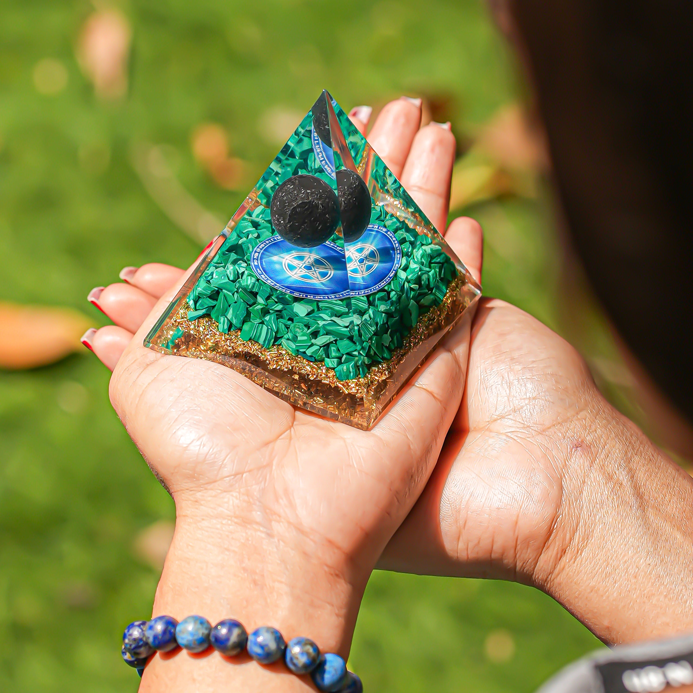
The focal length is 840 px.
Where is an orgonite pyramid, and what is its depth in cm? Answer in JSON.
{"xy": [321, 280], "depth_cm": 20.6}
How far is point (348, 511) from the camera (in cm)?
19.2
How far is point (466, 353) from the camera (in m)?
0.229
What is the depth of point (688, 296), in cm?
12.0
